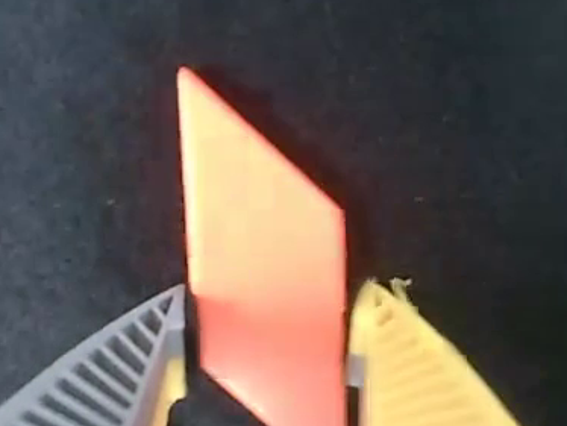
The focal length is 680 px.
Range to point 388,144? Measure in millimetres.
I'd say 119 mm.
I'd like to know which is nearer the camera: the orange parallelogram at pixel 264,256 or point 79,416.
Point 79,416.
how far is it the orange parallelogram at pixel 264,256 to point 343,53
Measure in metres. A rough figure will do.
approx 0.04 m
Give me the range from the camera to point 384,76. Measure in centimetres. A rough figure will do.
About 12 cm from the camera.
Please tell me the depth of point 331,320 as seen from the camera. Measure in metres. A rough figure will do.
About 0.12 m from the camera.
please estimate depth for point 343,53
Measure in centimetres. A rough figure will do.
Roughly 11 cm.
